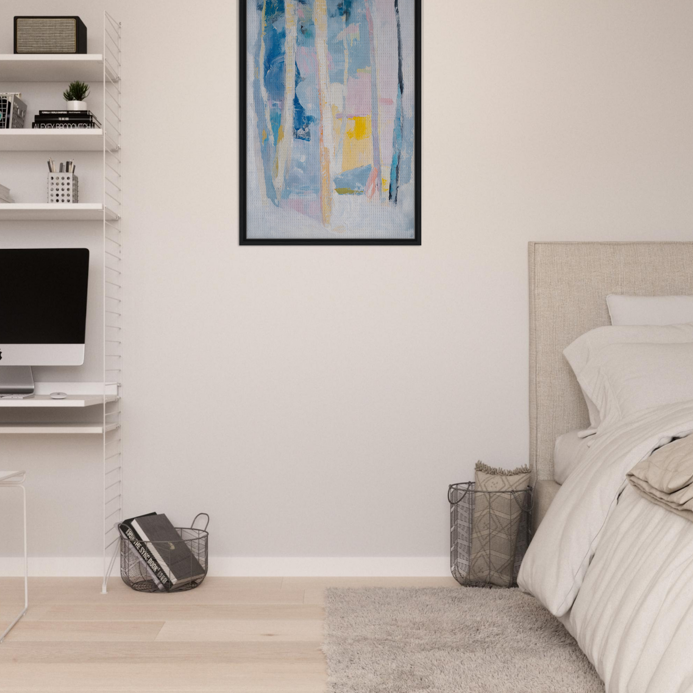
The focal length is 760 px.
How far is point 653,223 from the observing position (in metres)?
3.09

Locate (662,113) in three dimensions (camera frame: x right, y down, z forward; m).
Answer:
(1.28, -0.94, 3.09)

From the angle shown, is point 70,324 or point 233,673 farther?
point 70,324

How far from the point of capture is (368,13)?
10.0ft

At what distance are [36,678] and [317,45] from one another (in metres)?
2.46

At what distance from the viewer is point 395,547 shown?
10.1 feet

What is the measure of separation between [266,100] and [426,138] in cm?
67

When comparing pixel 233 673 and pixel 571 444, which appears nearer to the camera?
pixel 233 673

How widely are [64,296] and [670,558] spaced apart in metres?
2.26

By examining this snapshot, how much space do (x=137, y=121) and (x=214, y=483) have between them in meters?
1.50

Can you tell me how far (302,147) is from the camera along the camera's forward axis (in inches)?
121

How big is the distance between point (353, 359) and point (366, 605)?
0.95m

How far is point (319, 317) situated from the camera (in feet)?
10.1

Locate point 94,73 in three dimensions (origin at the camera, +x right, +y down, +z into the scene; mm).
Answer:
(-999, -1082, 2950)

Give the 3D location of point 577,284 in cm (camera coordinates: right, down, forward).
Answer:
(92, -25, 304)

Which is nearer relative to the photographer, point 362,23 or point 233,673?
point 233,673

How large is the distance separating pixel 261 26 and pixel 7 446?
1.99 m

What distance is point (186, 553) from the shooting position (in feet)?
9.43

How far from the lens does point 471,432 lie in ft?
10.1

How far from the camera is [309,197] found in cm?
307

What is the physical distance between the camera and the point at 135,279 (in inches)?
120
